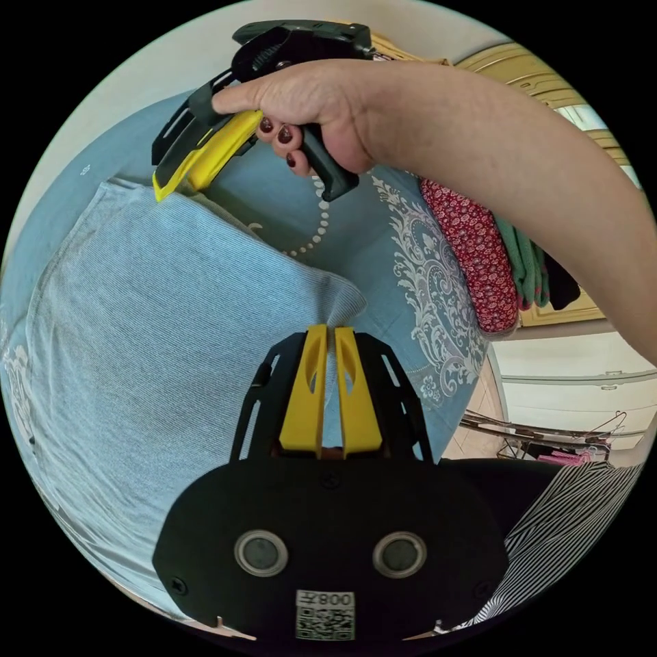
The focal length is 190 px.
depth check: pixel 213,254 vs pixel 454,406, which is farther pixel 454,406
Is pixel 301,198 nearer the camera than pixel 233,204, or is it the reverse? pixel 233,204
Camera distance of pixel 272,304? In inches, please. Round it. Digits only. 12
Say how far pixel 233,204 is from pixel 272,304. In inches, please. Round it. Digits only. 9
